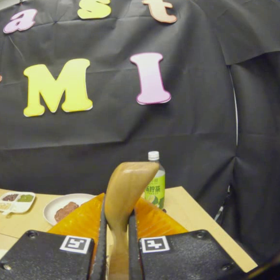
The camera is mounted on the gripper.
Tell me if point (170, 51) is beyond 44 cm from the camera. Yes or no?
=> yes
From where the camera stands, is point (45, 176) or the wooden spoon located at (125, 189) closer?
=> the wooden spoon located at (125, 189)
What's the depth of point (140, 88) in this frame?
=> about 72 cm
